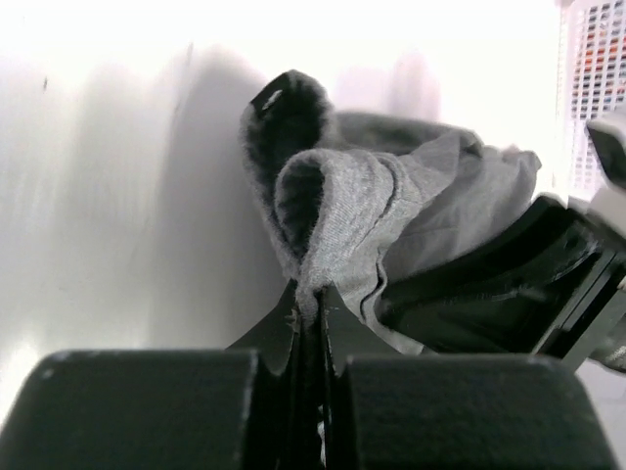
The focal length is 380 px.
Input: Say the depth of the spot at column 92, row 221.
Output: The spot at column 92, row 221 sits about 13.2 cm away.
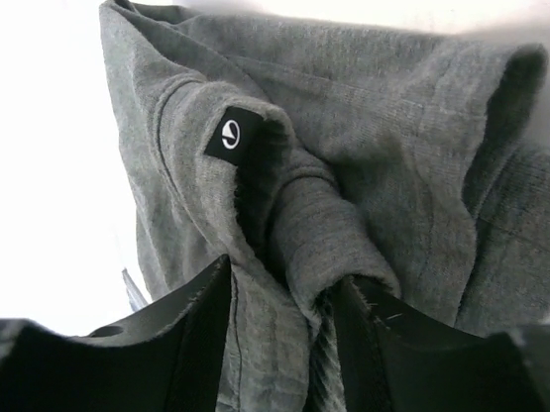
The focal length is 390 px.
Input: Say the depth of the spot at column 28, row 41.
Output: The spot at column 28, row 41 sits about 58.8 cm away.
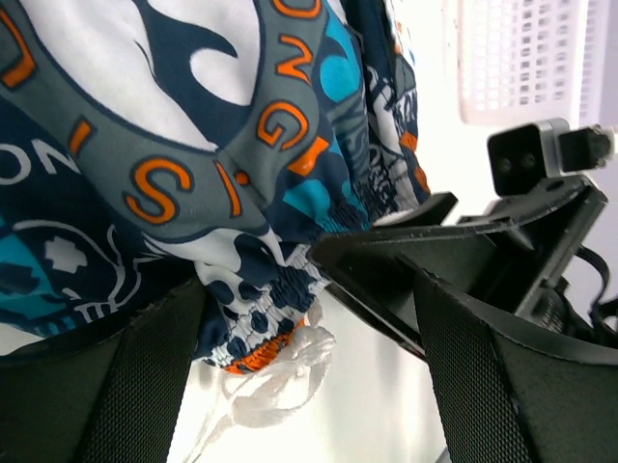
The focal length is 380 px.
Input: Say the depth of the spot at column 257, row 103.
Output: The spot at column 257, row 103 sits about 13.9 cm away.
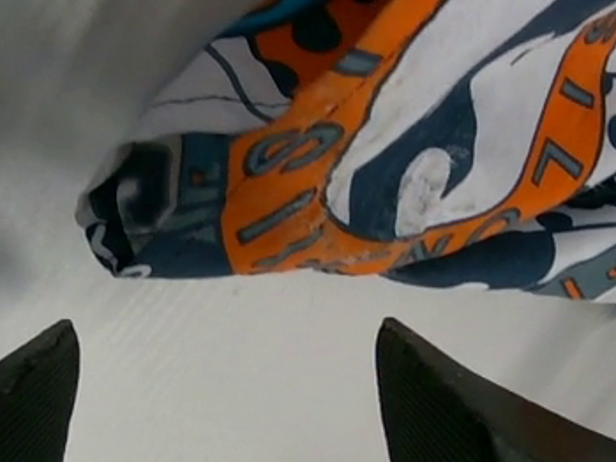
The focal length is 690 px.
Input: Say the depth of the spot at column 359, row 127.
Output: The spot at column 359, row 127 sits about 14.3 cm away.
